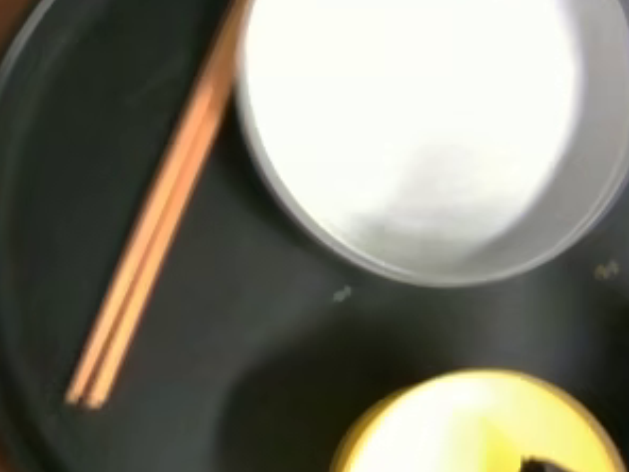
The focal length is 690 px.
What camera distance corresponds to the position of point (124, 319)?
0.963ft

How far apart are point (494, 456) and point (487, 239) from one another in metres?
0.10

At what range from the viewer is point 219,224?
1.027 ft

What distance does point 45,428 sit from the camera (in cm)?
28.1

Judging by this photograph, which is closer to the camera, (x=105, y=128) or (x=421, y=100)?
(x=105, y=128)

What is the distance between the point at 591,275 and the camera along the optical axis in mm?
360

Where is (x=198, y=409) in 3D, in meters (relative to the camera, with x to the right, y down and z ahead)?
(-0.052, 0.077, 0.302)

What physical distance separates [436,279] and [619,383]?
11.3 cm

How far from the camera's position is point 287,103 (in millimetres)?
320

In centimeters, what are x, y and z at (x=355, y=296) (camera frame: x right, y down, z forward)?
(1.8, 2.8, 32.7)

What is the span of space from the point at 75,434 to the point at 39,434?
0.02 meters

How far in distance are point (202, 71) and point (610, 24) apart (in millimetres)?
191

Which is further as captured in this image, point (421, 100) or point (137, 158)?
point (421, 100)

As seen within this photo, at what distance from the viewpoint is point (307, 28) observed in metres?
0.33

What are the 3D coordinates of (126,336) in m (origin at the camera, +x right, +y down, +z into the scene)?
(-0.083, 0.044, 0.294)

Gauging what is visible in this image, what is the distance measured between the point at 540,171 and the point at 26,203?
0.792ft

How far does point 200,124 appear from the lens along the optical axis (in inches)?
12.18

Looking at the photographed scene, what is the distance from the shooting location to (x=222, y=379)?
12.06 inches

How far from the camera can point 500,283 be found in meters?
0.35

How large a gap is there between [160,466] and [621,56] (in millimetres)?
283
